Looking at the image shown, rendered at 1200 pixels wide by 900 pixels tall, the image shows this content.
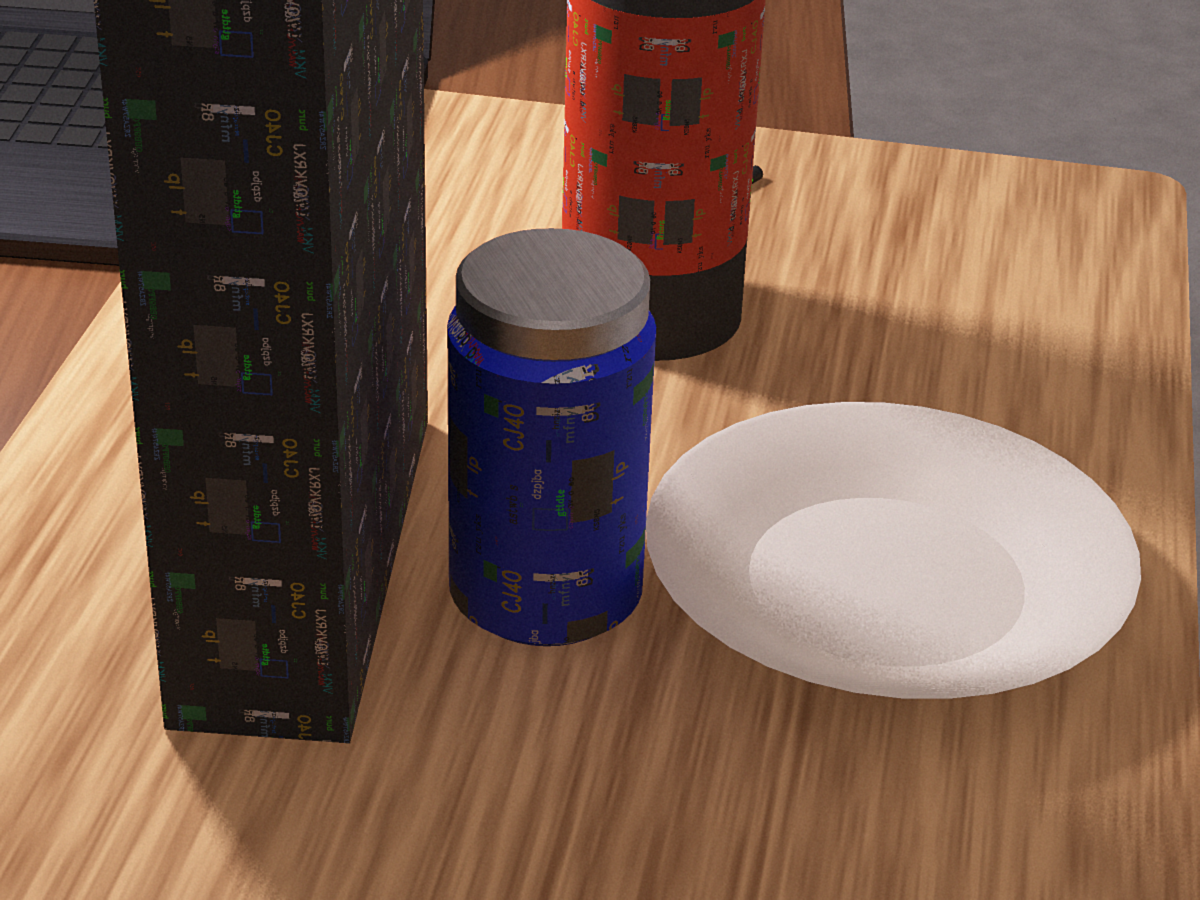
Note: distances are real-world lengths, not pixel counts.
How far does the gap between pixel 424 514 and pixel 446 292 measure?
0.158m

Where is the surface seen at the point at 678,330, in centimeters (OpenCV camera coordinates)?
(3.2, -4.8, 95.9)

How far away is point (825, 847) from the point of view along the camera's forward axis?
29.06 inches

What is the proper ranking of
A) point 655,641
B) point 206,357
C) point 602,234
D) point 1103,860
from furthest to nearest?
point 602,234, point 655,641, point 1103,860, point 206,357

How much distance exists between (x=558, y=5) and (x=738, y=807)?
2.001ft

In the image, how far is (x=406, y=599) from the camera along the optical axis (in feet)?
2.734

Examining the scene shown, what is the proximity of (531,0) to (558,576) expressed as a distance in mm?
542

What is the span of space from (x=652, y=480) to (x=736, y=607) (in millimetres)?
92

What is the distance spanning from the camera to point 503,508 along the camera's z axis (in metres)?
0.778

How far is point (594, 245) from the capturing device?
778mm

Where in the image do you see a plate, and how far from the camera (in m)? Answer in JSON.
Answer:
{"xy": [893, 550], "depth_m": 0.859}

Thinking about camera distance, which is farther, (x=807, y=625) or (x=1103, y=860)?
(x=807, y=625)

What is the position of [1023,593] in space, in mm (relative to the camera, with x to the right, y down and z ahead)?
(149, 51, 840)

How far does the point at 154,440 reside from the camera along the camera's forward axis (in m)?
0.707

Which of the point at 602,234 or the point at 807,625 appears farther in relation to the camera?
the point at 602,234

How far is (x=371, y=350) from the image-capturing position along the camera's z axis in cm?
75.7

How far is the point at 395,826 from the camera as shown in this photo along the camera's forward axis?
2.427 feet

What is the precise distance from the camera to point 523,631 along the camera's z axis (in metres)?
0.804
